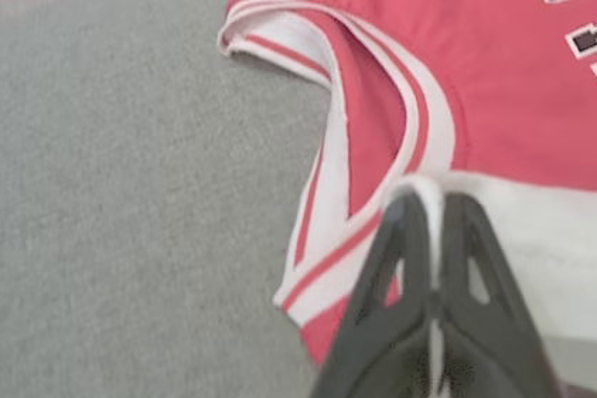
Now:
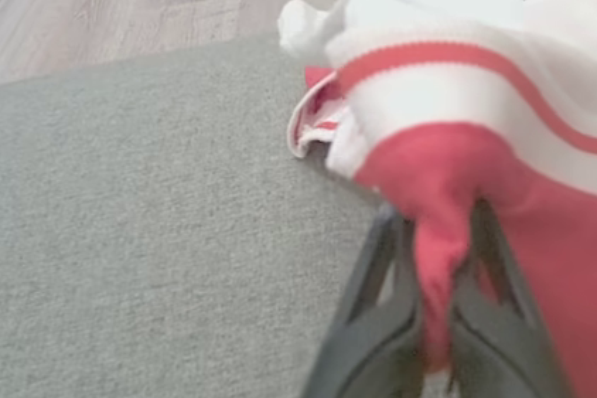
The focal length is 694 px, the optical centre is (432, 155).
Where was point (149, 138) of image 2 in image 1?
[110, 73]
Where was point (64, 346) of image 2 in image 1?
[111, 251]
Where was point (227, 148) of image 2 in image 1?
[189, 68]
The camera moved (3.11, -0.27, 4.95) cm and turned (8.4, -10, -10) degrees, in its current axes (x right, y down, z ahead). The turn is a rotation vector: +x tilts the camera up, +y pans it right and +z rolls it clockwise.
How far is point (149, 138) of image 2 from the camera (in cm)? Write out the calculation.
In image 1: (110, 73)
Lens distortion: small
With the camera's turn undone = (110, 73) rotated by (-8.4, 10, 10) degrees = (259, 136)
Disparity in x = 259 - 149 = 110 px
Pixels from centre = 259 - 432 = -173 px
Depth = (focal length * move right - pixels from centre * move ahead) / disparity = (694 * 3.11 - (-173) * 4.95) / 110 = (2158.34 - (-856.35)) / 110 = 3014.69 / 110 = 27.4 cm
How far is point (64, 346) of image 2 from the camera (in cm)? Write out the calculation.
In image 1: (111, 251)
Lens distortion: small
With the camera's turn undone = (111, 251) rotated by (-8.4, 10, 10) degrees = (222, 302)
Disparity in x = 222 - 64 = 158 px
Pixels from centre = 222 - 432 = -210 px
Depth = (focal length * move right - pixels from centre * move ahead) / disparity = (694 * 3.11 - (-210) * 4.95) / 158 = (2158.34 - (-1039.5)) / 158 = 3197.84 / 158 = 20.2 cm
